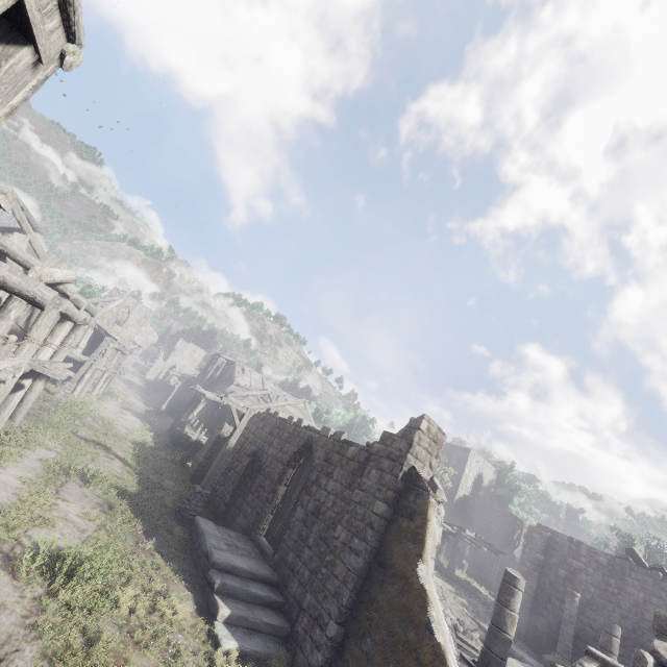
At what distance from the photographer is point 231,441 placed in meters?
14.1

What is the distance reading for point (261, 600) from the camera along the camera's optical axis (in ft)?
30.7

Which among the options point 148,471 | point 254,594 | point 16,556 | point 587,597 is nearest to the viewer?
point 16,556

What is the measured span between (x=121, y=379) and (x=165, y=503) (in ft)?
155

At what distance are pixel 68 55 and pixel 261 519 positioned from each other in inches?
559

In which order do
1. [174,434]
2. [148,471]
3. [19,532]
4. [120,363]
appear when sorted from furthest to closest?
[120,363] > [174,434] > [148,471] > [19,532]

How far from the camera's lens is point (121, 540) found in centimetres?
910

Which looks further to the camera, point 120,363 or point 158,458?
point 120,363

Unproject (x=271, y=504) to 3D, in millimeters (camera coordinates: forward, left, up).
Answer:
(13289, 2471, -6831)

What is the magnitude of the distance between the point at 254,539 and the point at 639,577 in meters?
21.4

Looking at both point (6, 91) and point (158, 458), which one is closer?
point (6, 91)

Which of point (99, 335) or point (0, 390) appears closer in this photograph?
point (0, 390)

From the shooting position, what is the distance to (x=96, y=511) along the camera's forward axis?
9609 millimetres

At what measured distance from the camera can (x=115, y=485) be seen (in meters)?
12.1

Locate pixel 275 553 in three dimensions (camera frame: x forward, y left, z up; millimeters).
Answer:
(11312, 1962, -7477)

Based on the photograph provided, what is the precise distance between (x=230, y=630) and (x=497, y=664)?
6367 millimetres

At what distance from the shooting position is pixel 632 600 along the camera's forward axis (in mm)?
18109

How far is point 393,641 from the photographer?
705cm

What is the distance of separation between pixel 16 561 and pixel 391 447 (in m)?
8.60

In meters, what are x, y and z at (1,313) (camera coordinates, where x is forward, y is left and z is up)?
(8.04, 8.00, 0.49)

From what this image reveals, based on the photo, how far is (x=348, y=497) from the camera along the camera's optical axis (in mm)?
10359

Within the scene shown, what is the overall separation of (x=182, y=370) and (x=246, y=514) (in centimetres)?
6588

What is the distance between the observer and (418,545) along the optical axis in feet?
25.8
